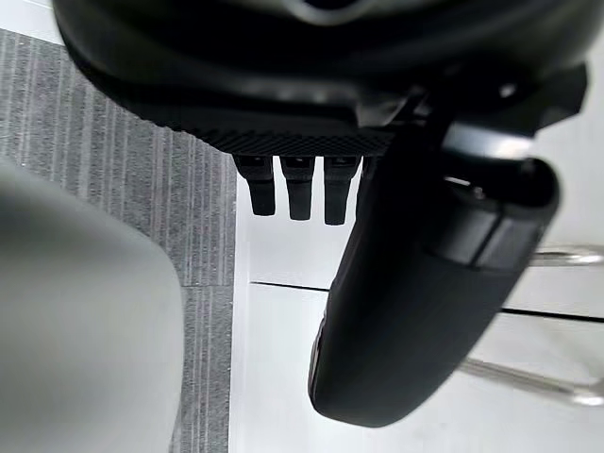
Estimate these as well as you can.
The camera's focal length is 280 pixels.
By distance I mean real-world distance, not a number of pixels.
The distance separating the spot at <320, 125> and the spot at <31, 158> is roughly 62.9 cm.
Seen from the camera, of the spot at <320, 125> and the spot at <31, 158> the further one is the spot at <31, 158>.
In camera coordinates, the spot at <190, 293> has a depth of 58.3 cm.
Seen from the camera, the spot at <270, 403> lies at a depth of 44.6 cm.
Measured from the camera, the spot at <547, 242> is 15.1 cm away.
Of the two, the spot at <466, 405> and the spot at <257, 394>, the farther is the spot at <257, 394>.
